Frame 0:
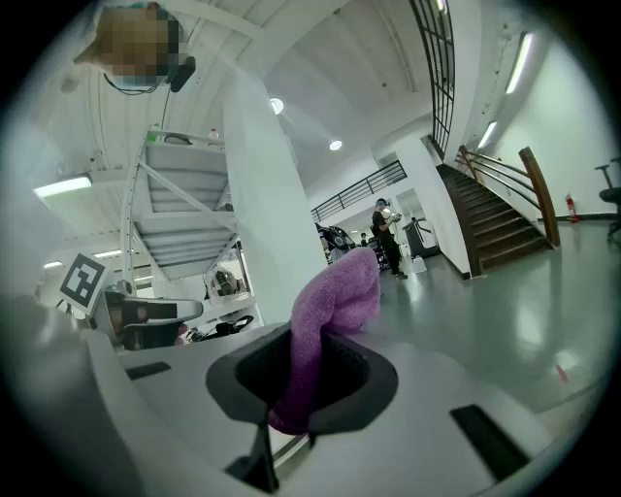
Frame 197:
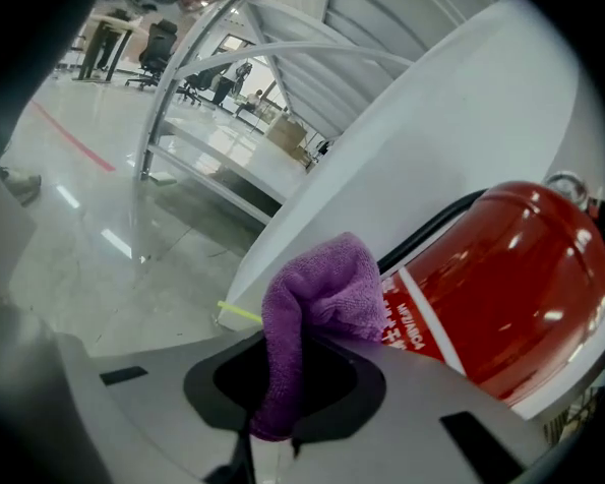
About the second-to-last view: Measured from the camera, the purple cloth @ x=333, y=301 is 9.7 cm away.
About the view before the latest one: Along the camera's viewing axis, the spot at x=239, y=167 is 52.2 cm out.
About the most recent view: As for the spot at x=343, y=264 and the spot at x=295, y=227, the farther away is the spot at x=295, y=227.
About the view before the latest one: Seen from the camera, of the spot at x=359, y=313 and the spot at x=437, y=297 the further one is the spot at x=437, y=297.
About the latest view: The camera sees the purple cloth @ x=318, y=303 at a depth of 9.6 cm.
